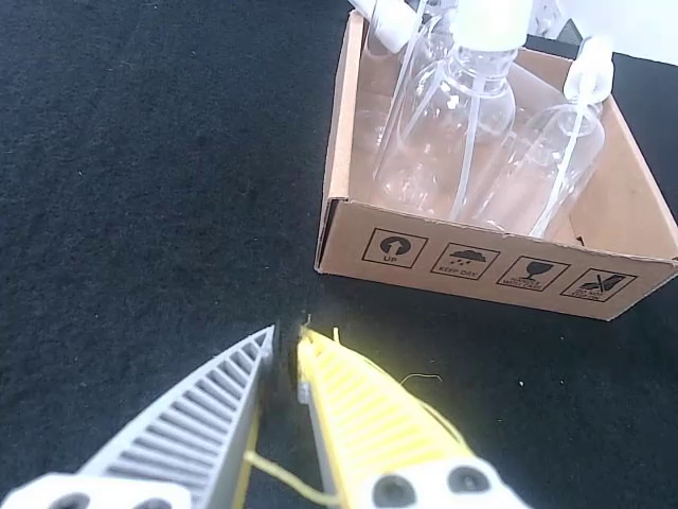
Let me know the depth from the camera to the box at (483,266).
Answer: approx. 8.3 inches
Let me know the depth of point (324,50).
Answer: approx. 13.0 inches
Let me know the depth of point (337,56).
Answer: approx. 12.9 inches
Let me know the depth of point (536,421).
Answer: approx. 8.1 inches
